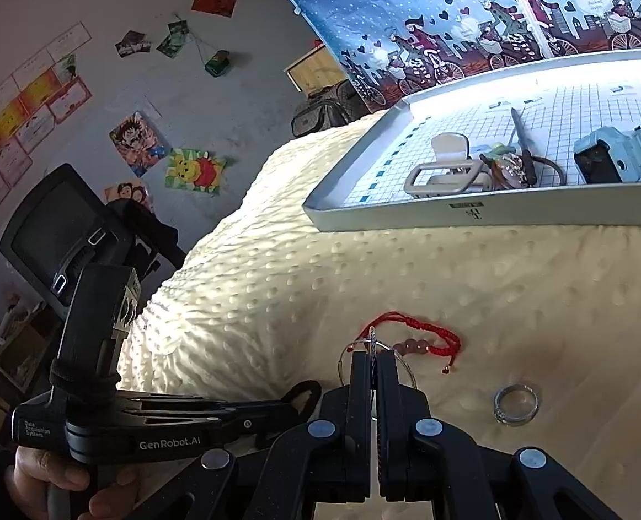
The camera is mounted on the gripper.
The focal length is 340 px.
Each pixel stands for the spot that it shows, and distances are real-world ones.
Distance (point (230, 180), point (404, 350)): 2.24m
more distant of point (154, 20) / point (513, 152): point (154, 20)
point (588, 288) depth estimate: 0.13m
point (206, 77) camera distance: 2.04m
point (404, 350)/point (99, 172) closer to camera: point (404, 350)
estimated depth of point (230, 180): 2.23m
